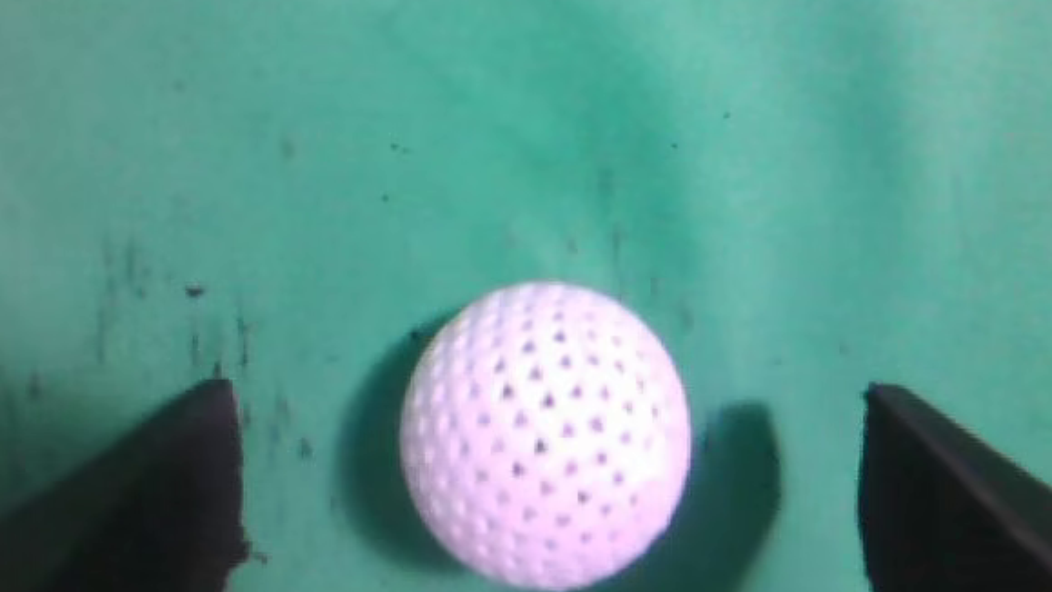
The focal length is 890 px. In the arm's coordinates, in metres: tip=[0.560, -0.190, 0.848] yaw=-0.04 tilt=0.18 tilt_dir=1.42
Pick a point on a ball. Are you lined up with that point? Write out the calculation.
Ball: pixel (545, 434)
Going straight down, the gripper lands at: (544, 374)
Gap right in the picture ≈ 0.000 m
Gap up in the picture ≈ -0.004 m
Picture right, in the arm's axes = (cos(yaw), sin(yaw)) = (cos(-0.04), sin(-0.04)) = (0.999, -0.040)
Picture up, in the arm's axes = (-sin(yaw), cos(yaw)) = (0.040, 0.999)
Move = gap right × picture right + gap up × picture up = 0.000 × (0.999, -0.040) + (-0.004) × (0.040, 0.999) = (0.000, -0.004) m
New position = tip + move = (0.560, -0.190) + (0.000, -0.004) = (0.560, -0.194) m
Distance to move = √(0.000² + (-0.004)²) = 0.004 m
Lined up (within 0.02 m)? 0.004 < 0.02, so yes
